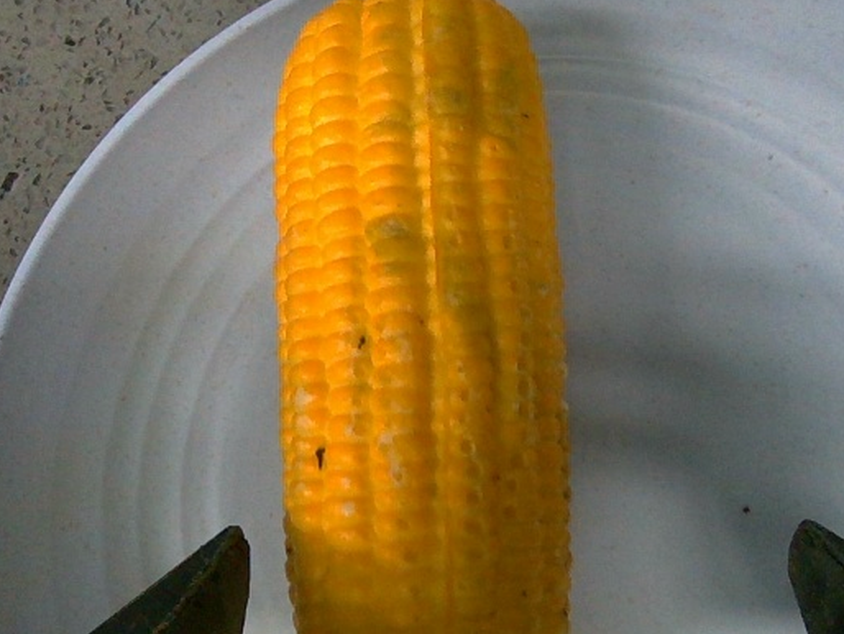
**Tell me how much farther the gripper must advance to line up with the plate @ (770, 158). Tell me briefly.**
0.066 m.

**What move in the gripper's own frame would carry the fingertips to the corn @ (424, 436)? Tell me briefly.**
About 0.013 m left, 0.021 m up and 0.002 m back.

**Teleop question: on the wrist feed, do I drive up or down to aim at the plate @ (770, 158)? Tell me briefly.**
Up, in its own frame.

